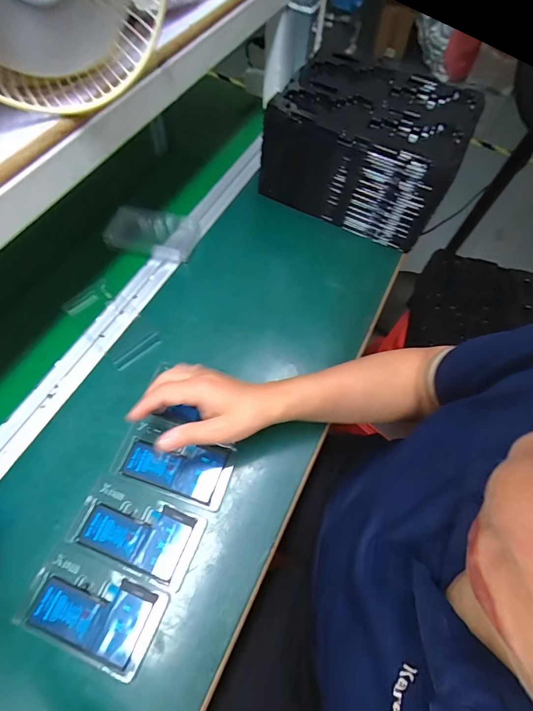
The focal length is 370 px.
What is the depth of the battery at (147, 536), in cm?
37.9
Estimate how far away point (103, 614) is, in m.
0.35
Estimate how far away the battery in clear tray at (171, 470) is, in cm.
41.6
